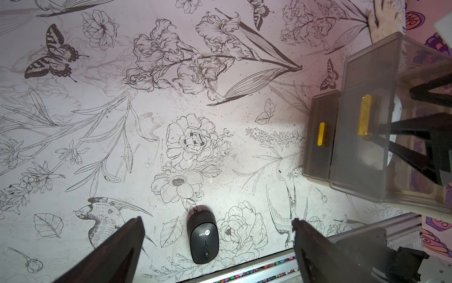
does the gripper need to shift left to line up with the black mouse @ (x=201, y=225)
yes
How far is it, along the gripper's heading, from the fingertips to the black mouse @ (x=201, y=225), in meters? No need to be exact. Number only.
0.13
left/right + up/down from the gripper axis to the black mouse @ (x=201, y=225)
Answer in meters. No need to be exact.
left by 0.03 and down by 0.18
